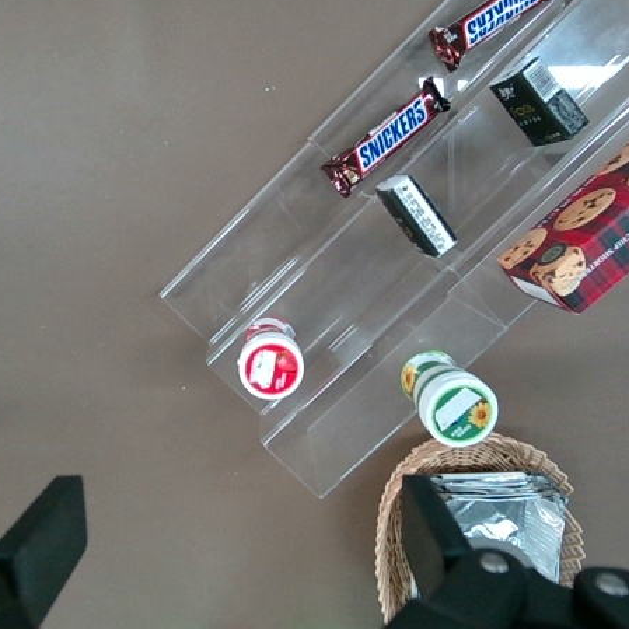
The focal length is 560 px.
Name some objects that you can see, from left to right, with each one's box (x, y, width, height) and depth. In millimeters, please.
white plastic bottle: [237, 318, 67, 83]; 416 mm
chocolate candy bar: [321, 78, 129, 120]; 504 mm
wicker basket: [375, 433, 211, 189]; 619 mm
chocolate candy bar: [377, 175, 80, 83]; 433 mm
white plastic bottle: [401, 350, 98, 97]; 385 mm
silver foil packet: [430, 472, 137, 111]; 582 mm
small black box: [490, 57, 98, 89]; 447 mm

